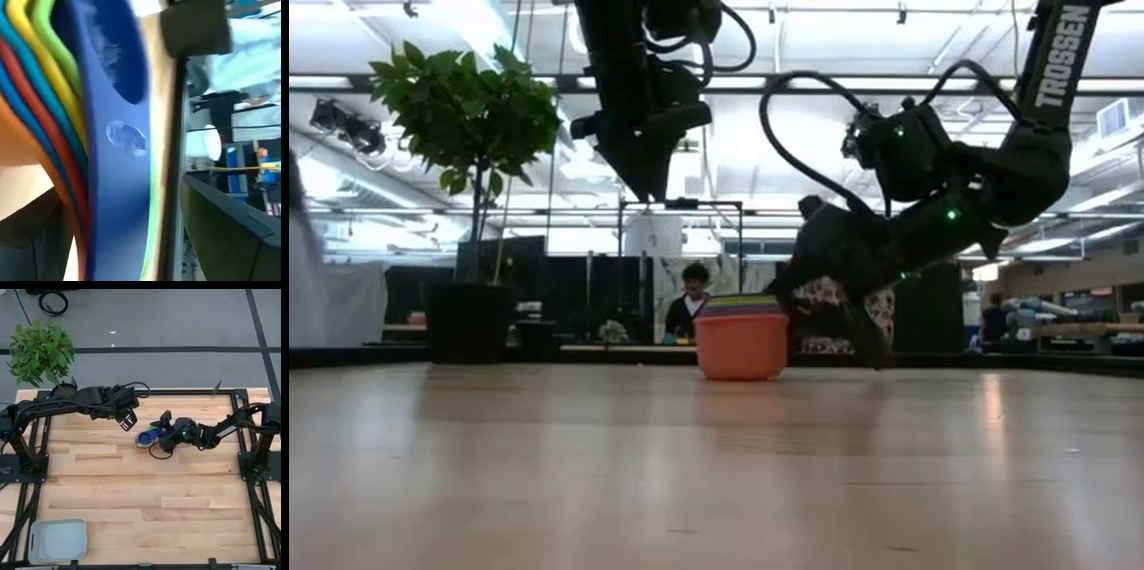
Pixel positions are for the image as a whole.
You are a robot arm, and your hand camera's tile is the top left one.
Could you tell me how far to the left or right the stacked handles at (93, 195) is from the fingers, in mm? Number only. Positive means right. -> -14
